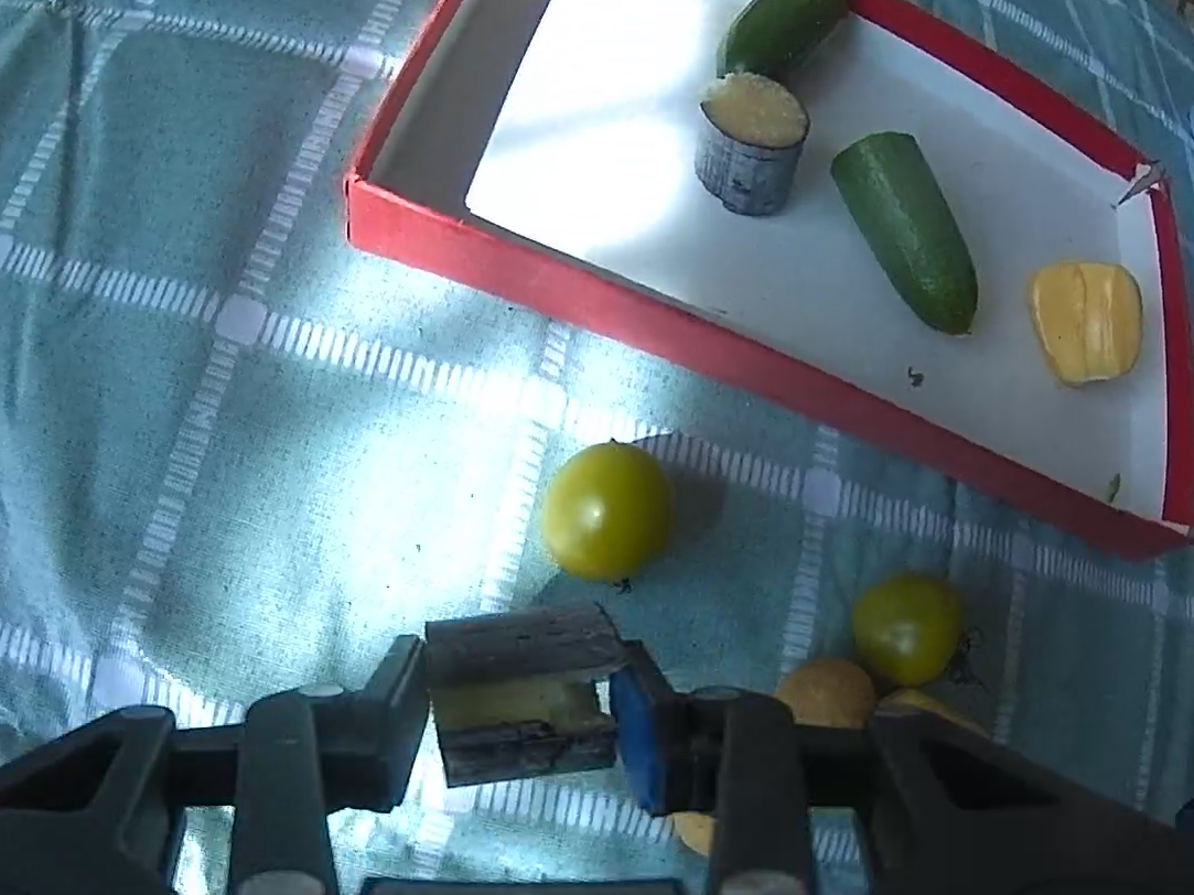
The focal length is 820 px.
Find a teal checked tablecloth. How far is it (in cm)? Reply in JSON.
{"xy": [131, 222], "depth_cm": 22.3}
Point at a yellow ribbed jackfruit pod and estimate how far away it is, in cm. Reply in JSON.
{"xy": [1087, 321], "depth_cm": 25.2}
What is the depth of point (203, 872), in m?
0.175
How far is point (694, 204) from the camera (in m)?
0.257
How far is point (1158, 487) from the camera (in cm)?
25.3
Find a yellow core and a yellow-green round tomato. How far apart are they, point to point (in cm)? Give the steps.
Yellow core: at (523, 696), depth ~ 13.4 cm
Yellow-green round tomato: at (608, 510), depth ~ 19.7 cm
Gap across the image ~ 3.4 cm
Depth gap = 19.7 - 13.4 = 6.3 cm
Distance = sqrt(gap across the image**2 + depth gap**2) = sqrt(3.4**2 + 6.3**2) = 7.2 cm
